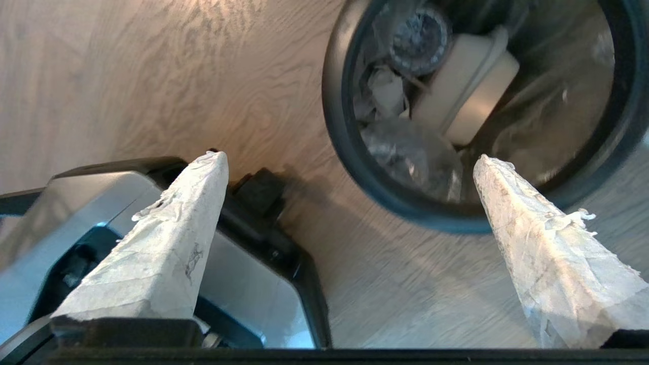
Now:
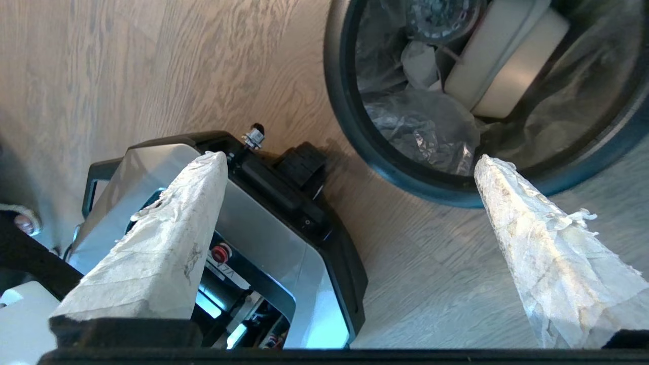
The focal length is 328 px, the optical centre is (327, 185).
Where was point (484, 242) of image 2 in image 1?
[439, 261]
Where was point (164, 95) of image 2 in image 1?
[92, 114]
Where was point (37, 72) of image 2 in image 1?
out of view
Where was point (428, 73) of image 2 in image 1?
[397, 101]
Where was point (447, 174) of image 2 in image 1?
[445, 202]
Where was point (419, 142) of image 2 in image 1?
[410, 170]
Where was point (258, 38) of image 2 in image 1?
[209, 58]
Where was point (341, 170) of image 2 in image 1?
[298, 196]
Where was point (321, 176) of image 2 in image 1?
[280, 203]
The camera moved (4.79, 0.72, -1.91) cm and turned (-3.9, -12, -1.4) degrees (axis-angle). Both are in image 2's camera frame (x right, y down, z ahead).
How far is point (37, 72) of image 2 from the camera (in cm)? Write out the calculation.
Same point in image 1: out of view, so can't triangulate
Depth ≈ 86.4 cm
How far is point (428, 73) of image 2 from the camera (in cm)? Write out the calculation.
Same point in image 1: (397, 101)
Lens distortion: small
Without the rotation = (397, 101) rotated by (3.9, 12, 1.4) degrees = (478, 72)
Shift in x = 478 − 428 = 50 px
Pixels from centre = 478 − 327 = 151 px
Depth = (focal length × move right − pixels from centre × move ahead) ÷ shift = (328 × 4.79 − 151 × (-1.91)) ÷ 50 = (1571.12 − (-288.41)) ÷ 50 = 1859.53 ÷ 50 = 37.2 cm
